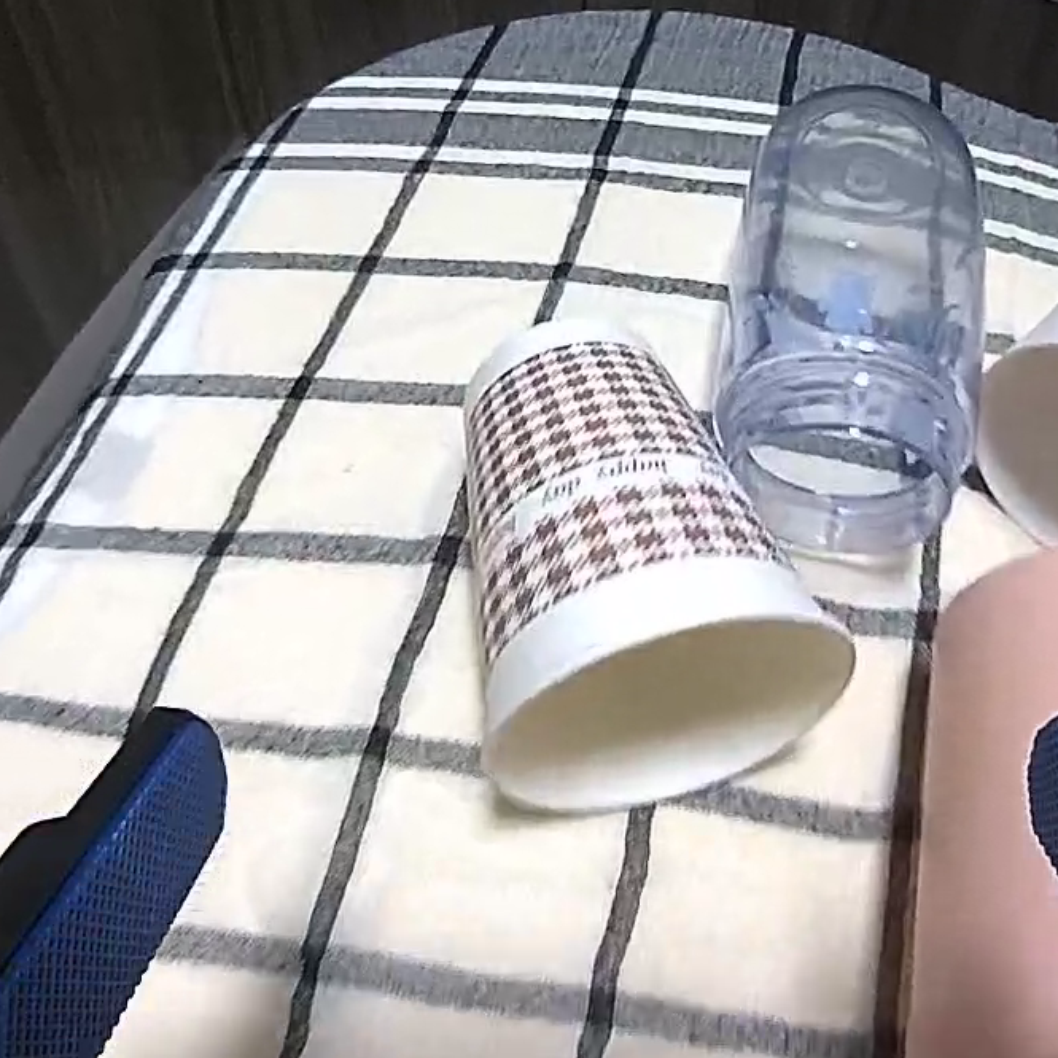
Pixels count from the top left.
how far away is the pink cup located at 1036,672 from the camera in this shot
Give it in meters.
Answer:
The pink cup located at 1036,672 sits about 0.173m away.
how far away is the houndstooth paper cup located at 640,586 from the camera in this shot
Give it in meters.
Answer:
The houndstooth paper cup located at 640,586 sits about 0.165m away.
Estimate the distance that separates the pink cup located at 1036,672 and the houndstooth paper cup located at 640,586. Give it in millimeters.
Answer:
It's about 79mm.
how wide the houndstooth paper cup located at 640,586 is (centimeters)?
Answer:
6.0cm, roughly.
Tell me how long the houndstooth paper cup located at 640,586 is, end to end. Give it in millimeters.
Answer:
I make the houndstooth paper cup located at 640,586 about 102mm.
